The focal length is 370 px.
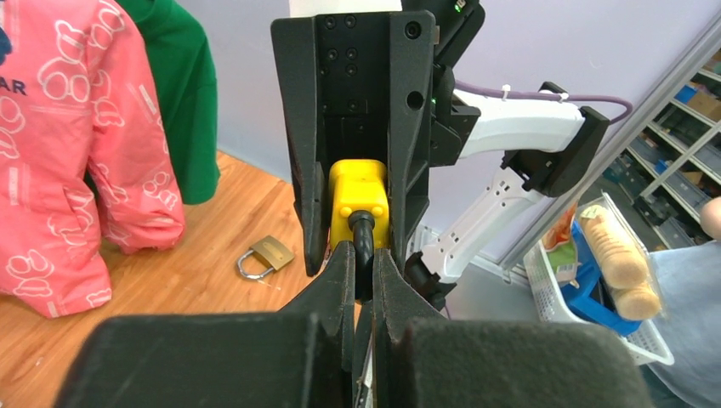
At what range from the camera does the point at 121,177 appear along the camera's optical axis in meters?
0.412

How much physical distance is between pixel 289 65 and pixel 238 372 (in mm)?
163

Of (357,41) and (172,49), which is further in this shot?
(172,49)

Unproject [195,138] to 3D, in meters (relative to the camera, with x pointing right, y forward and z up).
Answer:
(-0.238, 0.507, 0.097)

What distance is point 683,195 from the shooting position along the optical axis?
12.877ft

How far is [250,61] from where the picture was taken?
2.557 feet

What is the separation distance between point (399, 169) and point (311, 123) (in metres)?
0.045

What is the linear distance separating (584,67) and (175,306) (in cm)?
80.0

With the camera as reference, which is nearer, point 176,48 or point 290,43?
point 290,43

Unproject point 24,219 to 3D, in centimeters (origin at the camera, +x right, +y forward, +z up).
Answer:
(-34.9, 36.9, -1.2)

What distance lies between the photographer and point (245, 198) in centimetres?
75.7

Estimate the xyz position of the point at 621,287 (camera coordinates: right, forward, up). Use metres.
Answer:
(0.521, 0.742, -0.163)

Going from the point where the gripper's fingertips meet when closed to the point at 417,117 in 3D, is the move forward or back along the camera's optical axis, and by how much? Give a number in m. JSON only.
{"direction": "forward", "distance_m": 0.019}

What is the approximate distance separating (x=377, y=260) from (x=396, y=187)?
4.5cm

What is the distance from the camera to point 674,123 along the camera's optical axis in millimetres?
4119

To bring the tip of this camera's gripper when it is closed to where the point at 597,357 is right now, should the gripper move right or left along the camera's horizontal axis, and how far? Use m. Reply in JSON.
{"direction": "right", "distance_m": 0.021}

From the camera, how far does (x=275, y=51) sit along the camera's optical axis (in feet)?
0.562

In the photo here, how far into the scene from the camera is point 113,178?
0.407m

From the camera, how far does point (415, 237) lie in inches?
34.76

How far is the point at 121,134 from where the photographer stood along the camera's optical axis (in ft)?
1.244

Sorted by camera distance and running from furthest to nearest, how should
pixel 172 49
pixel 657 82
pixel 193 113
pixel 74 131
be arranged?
pixel 657 82
pixel 193 113
pixel 172 49
pixel 74 131

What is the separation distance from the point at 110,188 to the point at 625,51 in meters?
0.828

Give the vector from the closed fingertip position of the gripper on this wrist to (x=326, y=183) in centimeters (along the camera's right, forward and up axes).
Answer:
(-1.9, 2.6, 3.0)

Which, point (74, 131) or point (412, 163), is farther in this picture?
point (74, 131)

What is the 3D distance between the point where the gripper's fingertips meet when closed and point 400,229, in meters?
0.018

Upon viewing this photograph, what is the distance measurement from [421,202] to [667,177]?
197.24 inches

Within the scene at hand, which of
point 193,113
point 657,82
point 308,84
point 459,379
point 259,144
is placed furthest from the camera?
point 259,144
